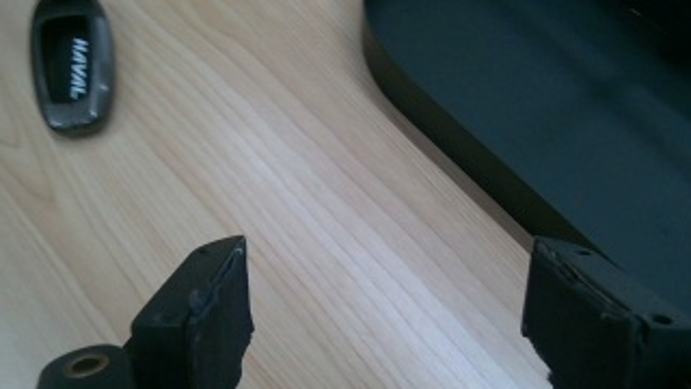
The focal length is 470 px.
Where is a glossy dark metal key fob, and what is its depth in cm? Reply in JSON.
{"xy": [72, 57], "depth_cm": 24.1}
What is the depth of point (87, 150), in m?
0.238
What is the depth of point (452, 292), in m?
0.213
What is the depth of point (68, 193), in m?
0.230
